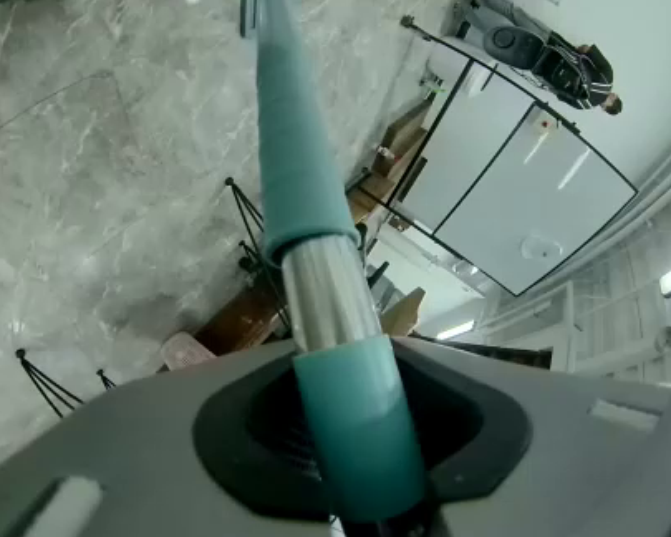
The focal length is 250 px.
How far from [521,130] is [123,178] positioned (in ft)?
5.88

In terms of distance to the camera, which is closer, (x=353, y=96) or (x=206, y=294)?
(x=353, y=96)

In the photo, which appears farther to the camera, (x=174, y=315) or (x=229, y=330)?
(x=229, y=330)

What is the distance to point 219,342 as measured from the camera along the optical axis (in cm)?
142.8

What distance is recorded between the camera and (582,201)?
1.09 m

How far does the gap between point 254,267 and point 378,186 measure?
4.722 feet

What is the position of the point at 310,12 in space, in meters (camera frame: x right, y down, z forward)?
(-0.089, -0.736, 0.495)

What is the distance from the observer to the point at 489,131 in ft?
6.83

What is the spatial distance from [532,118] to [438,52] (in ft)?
3.51

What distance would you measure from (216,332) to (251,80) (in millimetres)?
1348

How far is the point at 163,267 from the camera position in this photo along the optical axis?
82.2 cm

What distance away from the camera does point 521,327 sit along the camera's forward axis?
2.80 meters

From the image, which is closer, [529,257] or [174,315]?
[174,315]

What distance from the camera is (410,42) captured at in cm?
107.4

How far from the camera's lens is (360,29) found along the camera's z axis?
27.69 inches

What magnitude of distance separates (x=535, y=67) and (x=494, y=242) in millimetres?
1346

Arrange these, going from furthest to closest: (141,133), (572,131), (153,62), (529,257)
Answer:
(529,257)
(572,131)
(141,133)
(153,62)

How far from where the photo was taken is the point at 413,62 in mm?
1327

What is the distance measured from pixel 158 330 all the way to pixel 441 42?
2.12 metres

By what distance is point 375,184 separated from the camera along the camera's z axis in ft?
7.23

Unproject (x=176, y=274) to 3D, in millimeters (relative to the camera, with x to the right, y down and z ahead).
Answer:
(-622, 42, 913)

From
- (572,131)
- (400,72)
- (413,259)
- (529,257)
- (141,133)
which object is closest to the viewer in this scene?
(141,133)

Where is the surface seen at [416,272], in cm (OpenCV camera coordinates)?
(136.0, 9.5, 410.8)
